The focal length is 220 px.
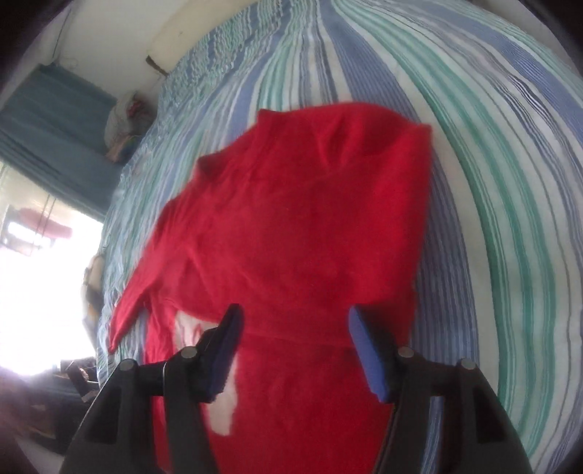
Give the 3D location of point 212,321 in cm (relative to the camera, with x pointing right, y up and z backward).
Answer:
(-7.6, -6.8, -19.5)

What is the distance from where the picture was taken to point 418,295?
115mm

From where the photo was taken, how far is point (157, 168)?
522 millimetres

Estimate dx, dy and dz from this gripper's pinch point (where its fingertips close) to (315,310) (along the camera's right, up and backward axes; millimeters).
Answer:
(12, -1, -5)

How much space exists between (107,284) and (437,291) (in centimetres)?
82.7

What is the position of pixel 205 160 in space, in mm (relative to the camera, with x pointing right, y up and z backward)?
(-125, 125, -284)

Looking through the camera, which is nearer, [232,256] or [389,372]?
[389,372]

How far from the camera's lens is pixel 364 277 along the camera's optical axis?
0.410 ft

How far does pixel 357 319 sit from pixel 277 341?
71 mm

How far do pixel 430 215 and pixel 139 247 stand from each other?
503mm

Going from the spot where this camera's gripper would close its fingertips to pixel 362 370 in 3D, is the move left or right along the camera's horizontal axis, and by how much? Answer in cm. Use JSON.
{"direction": "right", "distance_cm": 3.9}

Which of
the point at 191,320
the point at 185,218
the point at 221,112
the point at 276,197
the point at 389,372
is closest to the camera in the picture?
the point at 389,372

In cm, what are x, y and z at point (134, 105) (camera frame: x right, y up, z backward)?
(-148.0, 133.5, -137.3)

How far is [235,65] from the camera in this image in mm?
584

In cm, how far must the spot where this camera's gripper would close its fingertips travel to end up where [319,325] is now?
1.8

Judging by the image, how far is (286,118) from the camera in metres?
0.199

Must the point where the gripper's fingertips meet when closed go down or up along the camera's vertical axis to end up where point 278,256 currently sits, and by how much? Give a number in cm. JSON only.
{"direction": "up", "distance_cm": 3.1}

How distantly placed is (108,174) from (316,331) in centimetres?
217.0

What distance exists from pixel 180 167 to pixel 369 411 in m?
0.463

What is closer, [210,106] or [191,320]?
[191,320]

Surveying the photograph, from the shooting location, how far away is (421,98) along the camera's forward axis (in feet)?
0.447

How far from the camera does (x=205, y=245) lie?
0.227 metres

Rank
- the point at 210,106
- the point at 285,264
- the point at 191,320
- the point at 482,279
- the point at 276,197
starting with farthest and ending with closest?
the point at 210,106
the point at 191,320
the point at 276,197
the point at 285,264
the point at 482,279

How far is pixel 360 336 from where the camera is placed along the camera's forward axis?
93 mm

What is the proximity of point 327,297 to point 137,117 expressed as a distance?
7.790ft

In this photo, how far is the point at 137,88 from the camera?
51.19 inches

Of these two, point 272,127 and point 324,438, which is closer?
point 324,438
